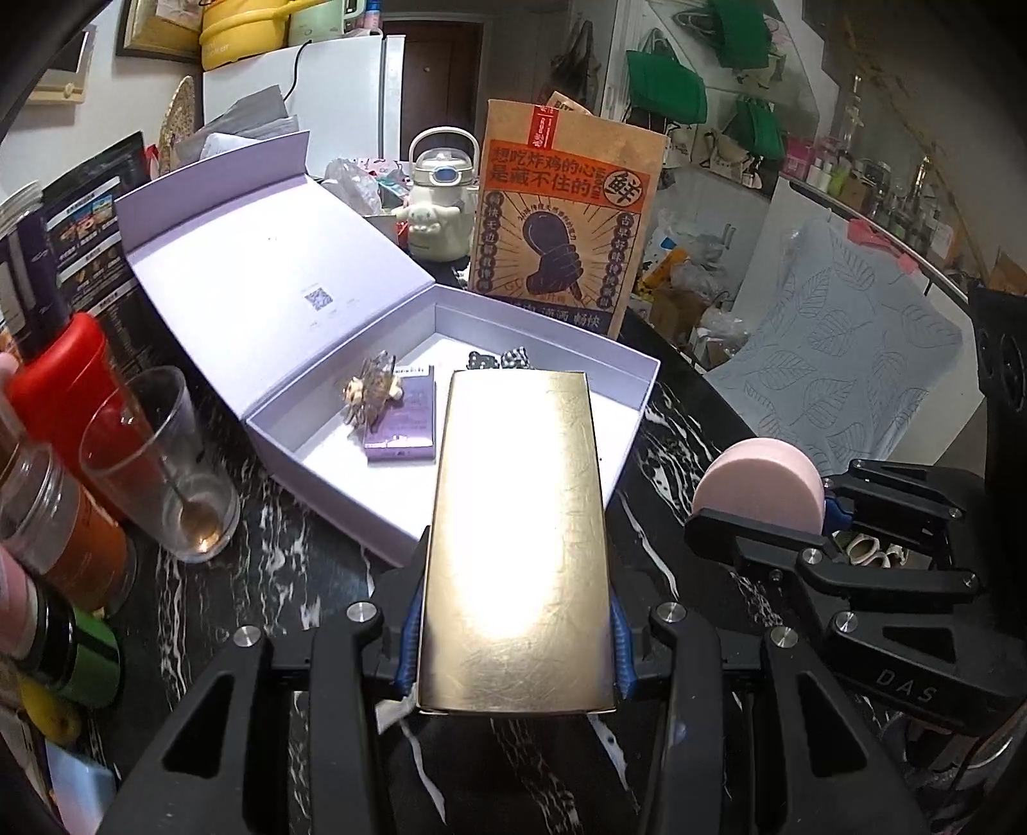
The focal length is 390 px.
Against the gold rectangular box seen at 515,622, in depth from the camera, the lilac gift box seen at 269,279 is farther.
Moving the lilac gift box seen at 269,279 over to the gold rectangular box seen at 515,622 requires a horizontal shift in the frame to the right.
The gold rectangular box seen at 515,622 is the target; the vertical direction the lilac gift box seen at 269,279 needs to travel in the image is down.
